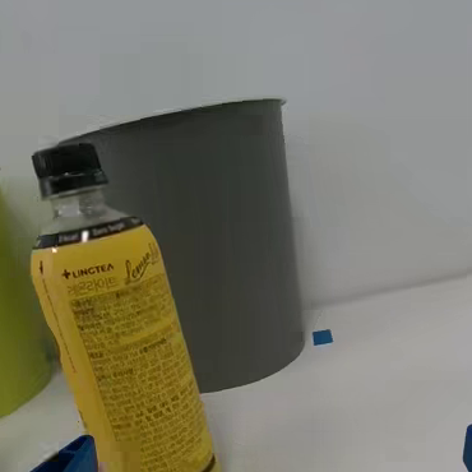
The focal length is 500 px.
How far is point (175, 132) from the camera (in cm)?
35.5
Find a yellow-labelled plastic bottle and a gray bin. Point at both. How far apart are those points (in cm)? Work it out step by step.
Yellow-labelled plastic bottle: at (129, 382), depth ~ 24.2 cm
Gray bin: at (207, 241), depth ~ 38.9 cm
Offset in the image plane ~ 8.6 cm
Depth offset = 38.9 - 24.2 = 14.7 cm
Total distance = sqrt(offset in the image plane**2 + depth offset**2) = sqrt(8.6**2 + 14.7**2) = 17.0 cm
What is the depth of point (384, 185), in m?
0.572
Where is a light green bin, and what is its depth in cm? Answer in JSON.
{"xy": [4, 306], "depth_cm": 48.0}
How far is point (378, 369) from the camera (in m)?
0.415
